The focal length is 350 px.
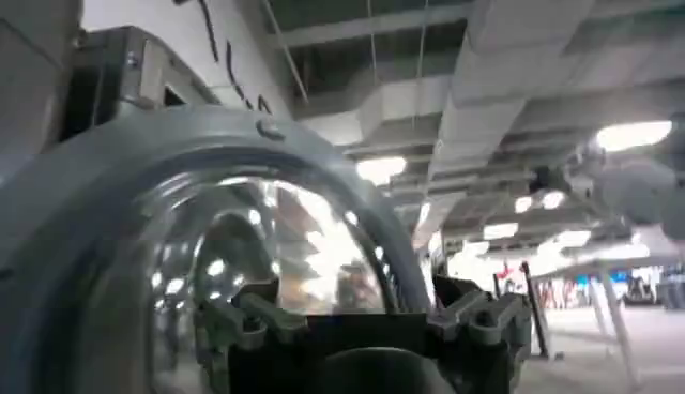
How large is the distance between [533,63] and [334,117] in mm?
2728

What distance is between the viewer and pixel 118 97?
0.481 meters

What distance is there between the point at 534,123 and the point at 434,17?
2.986 meters

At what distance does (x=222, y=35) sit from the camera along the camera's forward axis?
2945 mm

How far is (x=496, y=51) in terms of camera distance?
4.109 meters

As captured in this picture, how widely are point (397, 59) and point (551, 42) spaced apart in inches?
83.76

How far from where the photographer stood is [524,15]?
358.8 cm

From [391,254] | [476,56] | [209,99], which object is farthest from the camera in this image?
[476,56]

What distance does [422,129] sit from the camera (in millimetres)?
6416

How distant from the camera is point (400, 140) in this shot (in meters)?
6.436

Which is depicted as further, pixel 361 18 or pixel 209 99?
pixel 361 18

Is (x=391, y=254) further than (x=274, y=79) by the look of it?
No

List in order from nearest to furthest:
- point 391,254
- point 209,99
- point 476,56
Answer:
point 391,254
point 209,99
point 476,56

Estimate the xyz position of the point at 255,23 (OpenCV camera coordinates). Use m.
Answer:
(-0.969, -1.961, 3.863)

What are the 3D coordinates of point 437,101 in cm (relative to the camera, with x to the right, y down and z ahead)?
(153.4, -164.2, 577.3)

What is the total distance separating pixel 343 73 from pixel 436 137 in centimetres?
204.3

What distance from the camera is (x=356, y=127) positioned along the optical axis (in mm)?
5720

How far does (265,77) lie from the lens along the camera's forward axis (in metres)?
4.089

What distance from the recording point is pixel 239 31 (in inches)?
132.05

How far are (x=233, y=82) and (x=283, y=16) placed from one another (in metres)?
1.760

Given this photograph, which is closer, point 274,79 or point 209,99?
point 209,99

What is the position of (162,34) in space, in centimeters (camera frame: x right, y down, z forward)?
(-108.9, -100.1, 210.6)

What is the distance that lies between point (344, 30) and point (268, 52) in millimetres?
972
